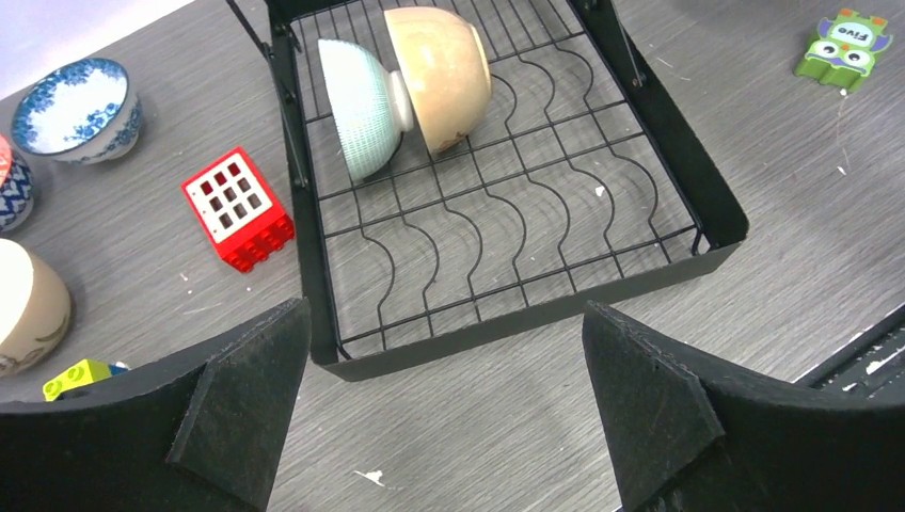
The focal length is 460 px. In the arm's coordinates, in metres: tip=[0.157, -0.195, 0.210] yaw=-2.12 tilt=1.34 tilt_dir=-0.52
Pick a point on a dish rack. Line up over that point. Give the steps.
Dish rack: pixel (573, 210)
Spot straight below the gripper: (481, 409)
Offset right in the picture: about 0.081 m
Offset up in the picture: about 0.154 m
Picture right, in the arm's axes = (cos(yaw), sin(yaw)) = (cos(-2.12), sin(-2.12)) = (-0.522, -0.853)
Picture up, in the arm's axes = (-sin(yaw), cos(yaw)) = (0.853, -0.522)
Move = offset right * picture right + offset up * picture up = 0.081 * (-0.522, -0.853) + 0.154 * (0.853, -0.522) = (0.089, -0.149) m
New position = tip + move = (0.157, -0.195) + (0.089, -0.149) = (0.246, -0.344) m
Length of the move = sqrt(0.089^2 + (-0.149)^2) = 0.174 m
Already lined up (within 0.02 m)? 0.174 >= 0.02, so no
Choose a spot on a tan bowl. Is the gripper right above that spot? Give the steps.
Tan bowl: pixel (438, 47)
Spot straight below the gripper: (481, 409)
Offset right in the picture: about -0.017 m
Offset up in the picture: about 0.225 m
Picture right, in the arm's axes = (cos(yaw), sin(yaw)) = (cos(-2.12), sin(-2.12)) = (-0.522, -0.853)
Picture up, in the arm's axes = (-sin(yaw), cos(yaw)) = (0.853, -0.522)
Move = offset right * picture right + offset up * picture up = -0.017 * (-0.522, -0.853) + 0.225 * (0.853, -0.522) = (0.201, -0.103) m
New position = tip + move = (0.157, -0.195) + (0.201, -0.103) = (0.358, -0.298) m
Length of the move = sqrt(0.201^2 + (-0.103)^2) = 0.226 m
Lined up (within 0.02 m)? 0.226 >= 0.02, so no
